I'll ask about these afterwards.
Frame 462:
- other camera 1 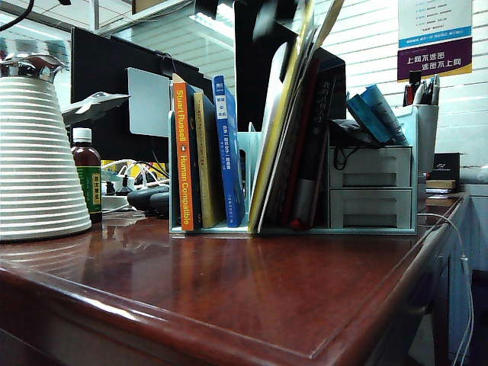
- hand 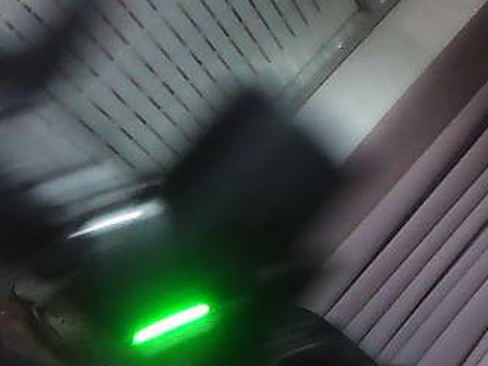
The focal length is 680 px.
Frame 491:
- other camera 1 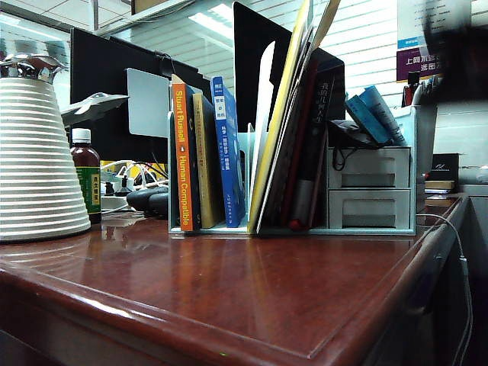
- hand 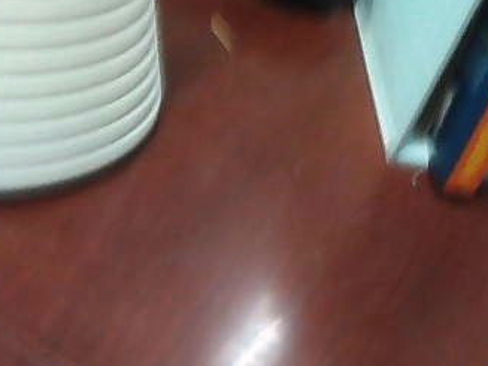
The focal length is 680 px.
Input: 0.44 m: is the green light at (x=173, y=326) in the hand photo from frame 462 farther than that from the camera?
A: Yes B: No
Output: B
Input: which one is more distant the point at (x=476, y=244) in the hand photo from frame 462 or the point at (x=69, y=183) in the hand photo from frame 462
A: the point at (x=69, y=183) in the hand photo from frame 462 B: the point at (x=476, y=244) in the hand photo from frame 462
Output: B
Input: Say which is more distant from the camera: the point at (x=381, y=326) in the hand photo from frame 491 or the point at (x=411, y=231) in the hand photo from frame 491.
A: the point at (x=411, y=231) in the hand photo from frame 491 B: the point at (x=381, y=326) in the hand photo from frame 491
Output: A
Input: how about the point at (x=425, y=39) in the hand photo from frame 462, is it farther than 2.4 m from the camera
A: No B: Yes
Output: A
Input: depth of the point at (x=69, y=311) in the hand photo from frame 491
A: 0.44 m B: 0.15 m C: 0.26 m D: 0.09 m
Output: C
